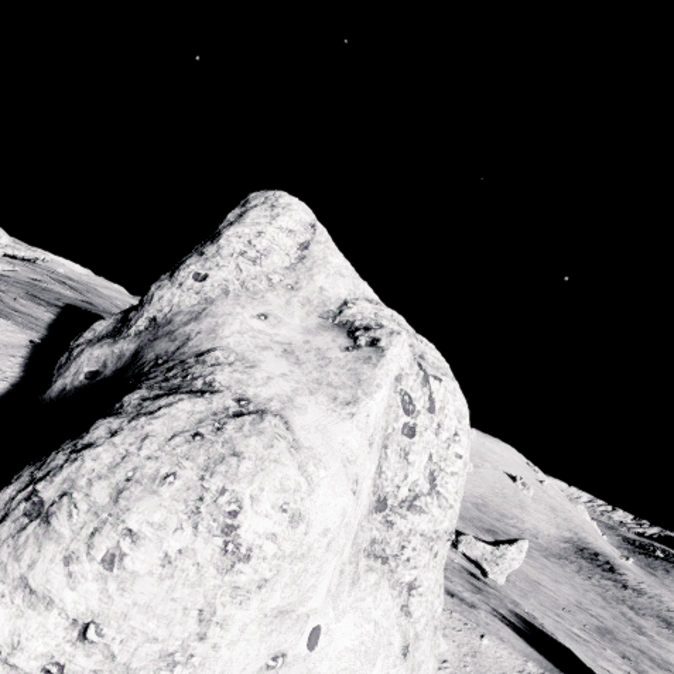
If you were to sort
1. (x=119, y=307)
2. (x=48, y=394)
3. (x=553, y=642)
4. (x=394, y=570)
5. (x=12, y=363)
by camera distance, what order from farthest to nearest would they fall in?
(x=119, y=307), (x=553, y=642), (x=12, y=363), (x=48, y=394), (x=394, y=570)

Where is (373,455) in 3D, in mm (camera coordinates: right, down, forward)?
(142, 480, 1818)

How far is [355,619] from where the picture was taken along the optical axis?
179 cm

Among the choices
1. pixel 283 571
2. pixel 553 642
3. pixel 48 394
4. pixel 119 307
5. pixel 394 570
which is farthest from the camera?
pixel 119 307

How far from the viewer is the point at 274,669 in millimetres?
1515

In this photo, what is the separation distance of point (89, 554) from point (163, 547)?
0.20 metres

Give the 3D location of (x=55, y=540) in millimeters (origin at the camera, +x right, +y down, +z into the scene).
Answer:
(-780, 565, 1173)

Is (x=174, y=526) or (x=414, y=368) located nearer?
(x=174, y=526)

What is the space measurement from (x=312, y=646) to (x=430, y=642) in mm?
1331

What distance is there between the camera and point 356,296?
103 inches

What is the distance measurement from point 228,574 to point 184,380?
0.78 m

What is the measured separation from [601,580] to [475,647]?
9730 cm

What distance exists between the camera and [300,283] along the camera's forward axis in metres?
2.60

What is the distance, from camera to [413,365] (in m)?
2.15

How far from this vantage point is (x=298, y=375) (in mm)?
1917

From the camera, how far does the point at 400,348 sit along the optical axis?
2.07 m

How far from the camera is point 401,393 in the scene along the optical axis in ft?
6.77

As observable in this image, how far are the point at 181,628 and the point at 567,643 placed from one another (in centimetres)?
2673

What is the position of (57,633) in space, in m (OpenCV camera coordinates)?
(-0.74, 0.79, 1.12)

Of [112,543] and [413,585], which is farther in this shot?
[413,585]

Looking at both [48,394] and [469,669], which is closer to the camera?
[48,394]

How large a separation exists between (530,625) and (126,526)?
6.77m

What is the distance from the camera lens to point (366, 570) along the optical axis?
186cm
